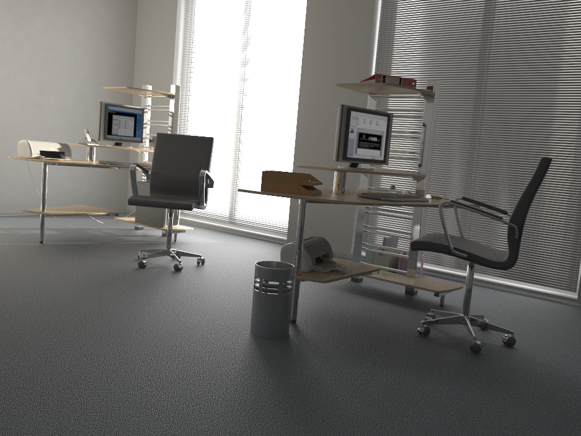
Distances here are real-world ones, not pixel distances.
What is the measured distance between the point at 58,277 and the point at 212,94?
11.8ft

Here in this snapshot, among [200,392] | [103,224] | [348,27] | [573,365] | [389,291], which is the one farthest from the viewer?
[103,224]

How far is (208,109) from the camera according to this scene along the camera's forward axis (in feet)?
22.2

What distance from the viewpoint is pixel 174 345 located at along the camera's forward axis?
264 cm

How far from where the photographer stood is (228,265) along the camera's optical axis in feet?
14.9

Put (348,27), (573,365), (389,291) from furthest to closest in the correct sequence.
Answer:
(348,27), (389,291), (573,365)

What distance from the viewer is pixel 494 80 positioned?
4535 millimetres

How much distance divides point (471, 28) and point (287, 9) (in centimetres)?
206

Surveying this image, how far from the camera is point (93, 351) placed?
248 cm

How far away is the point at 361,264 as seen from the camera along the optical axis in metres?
3.60

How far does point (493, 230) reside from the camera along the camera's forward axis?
4587mm

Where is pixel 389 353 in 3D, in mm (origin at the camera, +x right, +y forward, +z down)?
(496, 2775, 683)

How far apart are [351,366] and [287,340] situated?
1.38ft

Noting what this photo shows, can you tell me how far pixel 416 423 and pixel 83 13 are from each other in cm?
637

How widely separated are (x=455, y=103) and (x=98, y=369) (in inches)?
145

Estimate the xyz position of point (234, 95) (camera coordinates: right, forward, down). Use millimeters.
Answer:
(-650, 6315, -1414)

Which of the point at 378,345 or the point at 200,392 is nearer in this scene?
the point at 200,392

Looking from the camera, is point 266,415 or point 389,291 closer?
point 266,415

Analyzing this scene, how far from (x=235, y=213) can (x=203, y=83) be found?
165 cm

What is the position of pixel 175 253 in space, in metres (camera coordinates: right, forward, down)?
(-0.92, 4.43, 0.28)

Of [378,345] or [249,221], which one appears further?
[249,221]

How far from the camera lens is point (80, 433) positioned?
5.85 feet

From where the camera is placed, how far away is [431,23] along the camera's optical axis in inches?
191
